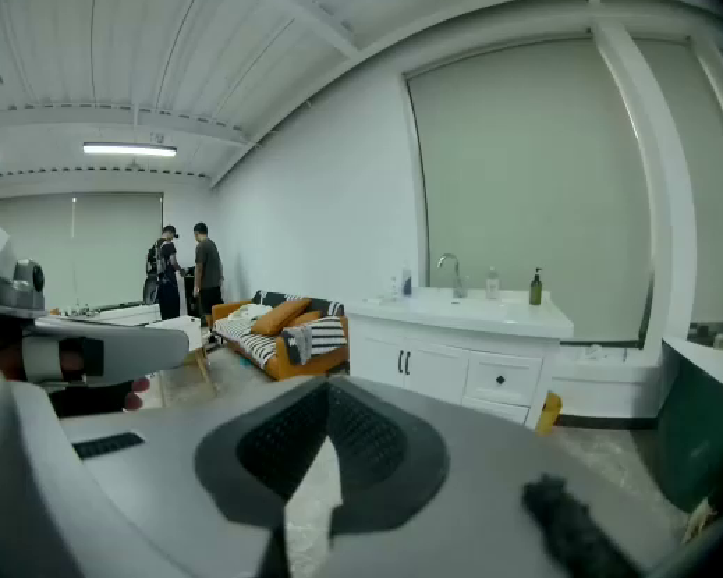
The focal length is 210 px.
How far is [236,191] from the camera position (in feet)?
9.367

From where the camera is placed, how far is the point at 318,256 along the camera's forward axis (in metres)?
1.944

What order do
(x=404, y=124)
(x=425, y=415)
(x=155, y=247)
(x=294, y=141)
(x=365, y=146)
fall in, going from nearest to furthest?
(x=425, y=415) → (x=404, y=124) → (x=365, y=146) → (x=294, y=141) → (x=155, y=247)

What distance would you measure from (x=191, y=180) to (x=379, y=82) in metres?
3.866

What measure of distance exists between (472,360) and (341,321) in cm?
110.4

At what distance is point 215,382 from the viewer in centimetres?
153.7

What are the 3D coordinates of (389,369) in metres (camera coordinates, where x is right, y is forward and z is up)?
(0.151, 1.082, -0.424)

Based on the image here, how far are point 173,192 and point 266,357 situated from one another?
3809 millimetres

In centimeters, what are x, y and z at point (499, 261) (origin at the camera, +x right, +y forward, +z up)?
(89.9, 125.9, 16.6)

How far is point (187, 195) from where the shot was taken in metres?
2.927

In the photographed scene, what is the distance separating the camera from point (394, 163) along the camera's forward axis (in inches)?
54.53

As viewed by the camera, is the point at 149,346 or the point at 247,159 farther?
the point at 247,159

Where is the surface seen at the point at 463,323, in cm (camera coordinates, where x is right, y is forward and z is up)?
(41.3, 82.6, -14.3)

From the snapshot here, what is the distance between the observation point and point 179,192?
2800 mm

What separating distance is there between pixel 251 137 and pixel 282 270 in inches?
76.64

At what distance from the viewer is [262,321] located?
168.9 centimetres

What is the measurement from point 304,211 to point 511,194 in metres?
1.773

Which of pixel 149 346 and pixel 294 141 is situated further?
pixel 294 141

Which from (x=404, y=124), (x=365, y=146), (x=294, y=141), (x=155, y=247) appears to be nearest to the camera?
(x=404, y=124)

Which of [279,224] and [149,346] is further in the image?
[279,224]

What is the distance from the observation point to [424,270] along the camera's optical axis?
1.498 metres

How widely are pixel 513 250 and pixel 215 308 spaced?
2946 millimetres

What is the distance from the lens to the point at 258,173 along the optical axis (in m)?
2.420
